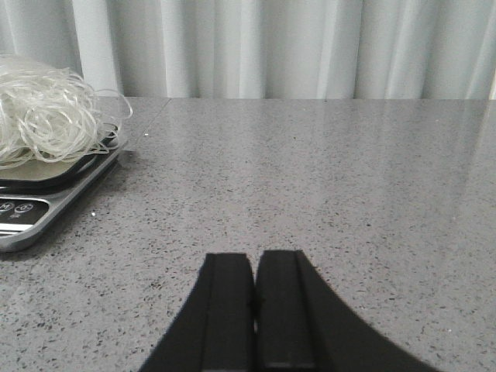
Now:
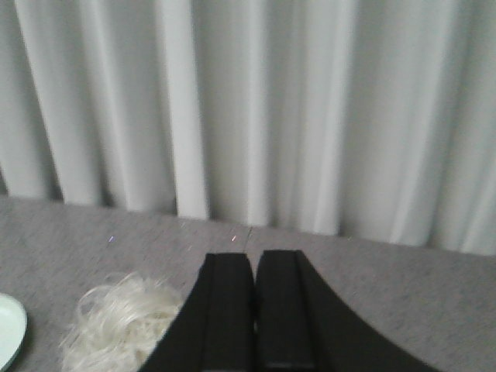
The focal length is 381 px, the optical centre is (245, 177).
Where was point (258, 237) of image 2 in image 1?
[180, 101]
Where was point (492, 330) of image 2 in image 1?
[424, 130]
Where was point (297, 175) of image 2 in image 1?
[217, 32]
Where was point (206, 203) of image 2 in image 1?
[118, 73]
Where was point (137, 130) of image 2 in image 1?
out of view
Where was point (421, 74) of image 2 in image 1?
out of view
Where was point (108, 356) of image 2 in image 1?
out of view
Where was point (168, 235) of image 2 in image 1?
hidden
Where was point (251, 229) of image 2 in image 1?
[172, 98]
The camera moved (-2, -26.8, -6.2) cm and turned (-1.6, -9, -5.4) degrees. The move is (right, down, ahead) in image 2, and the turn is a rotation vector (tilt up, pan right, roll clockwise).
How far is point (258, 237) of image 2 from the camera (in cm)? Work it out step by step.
In image 1: (180, 101)
Lens distortion: small
Without the rotation = (180, 101) rotated by (1.6, 9, 5.4) degrees = (248, 88)
Parallax in y = 88 − 237 = -149 px
Pixels from centre = 88 − 177 = -89 px
Depth = (focal length × move down − pixels from centre × move ahead) / parallax = (381 × (-26.8) − (-89) × (-6.2)) / (-149) = (-10210.8 − 551.8) / (-149) = -10762.6 / (-149) = 72.2 cm
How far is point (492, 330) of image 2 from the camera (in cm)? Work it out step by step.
In image 1: (424, 130)
Lens distortion: small
Without the rotation = (424, 130) rotated by (1.6, 9, 5.4) degrees = (509, 136)
Parallax in y = 136 − 330 = -194 px
Pixels from centre = 136 − 177 = -41 px
Depth = (focal length × move down − pixels from centre × move ahead) / parallax = (381 × (-26.8) − (-41) × (-6.2)) / (-194) = (-10210.8 − 254.2) / (-194) = -10465 / (-194) = 53.9 cm
